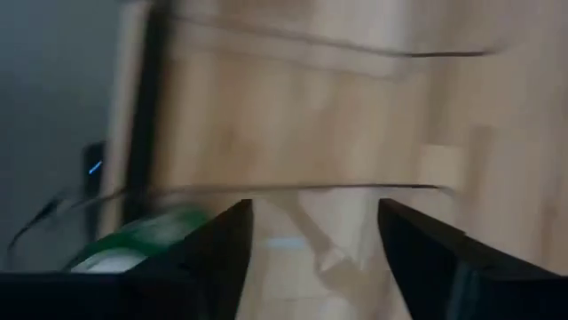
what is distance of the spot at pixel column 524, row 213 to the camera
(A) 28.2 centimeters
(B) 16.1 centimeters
A
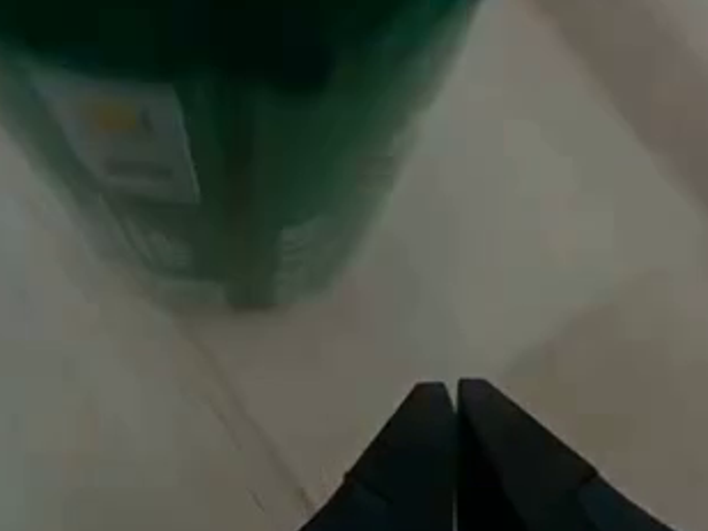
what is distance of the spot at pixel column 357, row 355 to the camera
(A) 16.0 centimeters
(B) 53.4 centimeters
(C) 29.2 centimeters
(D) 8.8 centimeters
A
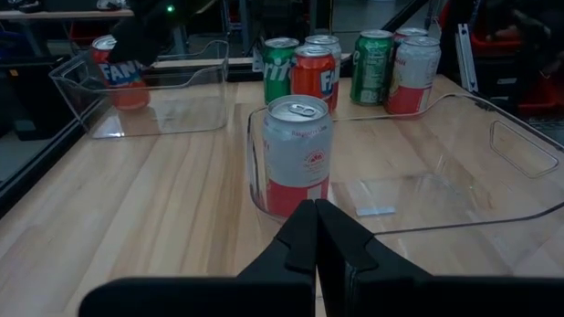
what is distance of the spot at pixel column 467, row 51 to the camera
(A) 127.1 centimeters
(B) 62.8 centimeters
B
